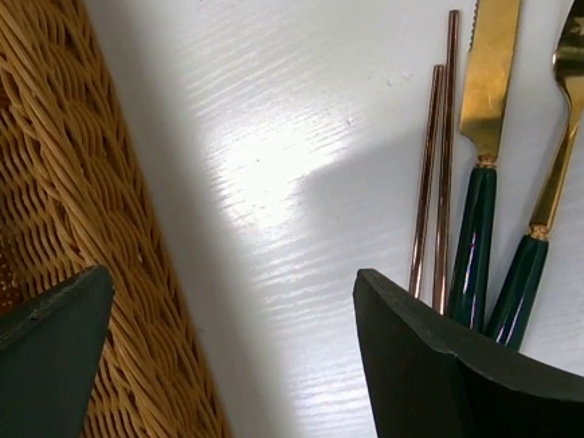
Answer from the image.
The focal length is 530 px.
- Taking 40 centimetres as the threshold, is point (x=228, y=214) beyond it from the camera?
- no
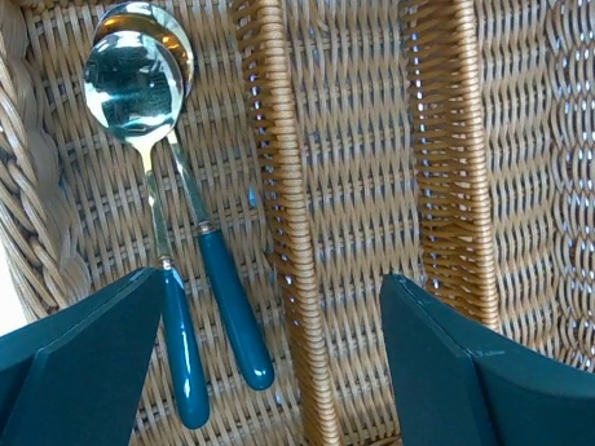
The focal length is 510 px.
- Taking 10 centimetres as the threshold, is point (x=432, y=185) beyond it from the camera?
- yes
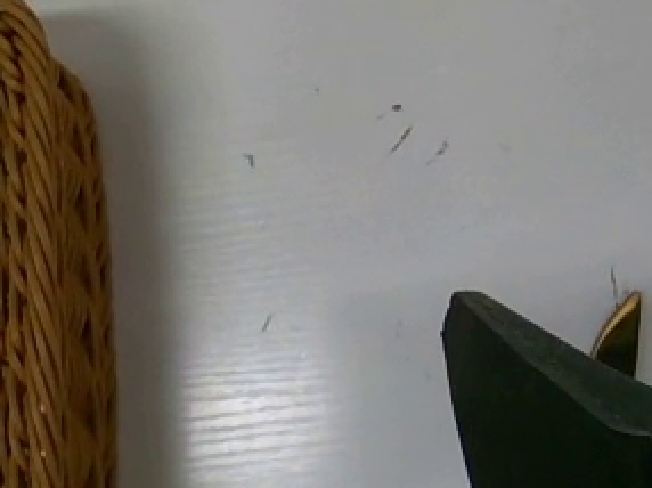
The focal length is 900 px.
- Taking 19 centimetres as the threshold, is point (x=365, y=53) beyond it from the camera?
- yes
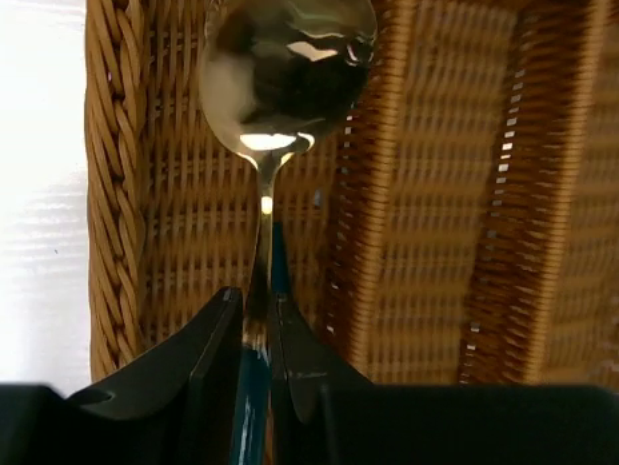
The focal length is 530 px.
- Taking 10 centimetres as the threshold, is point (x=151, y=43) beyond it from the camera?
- yes
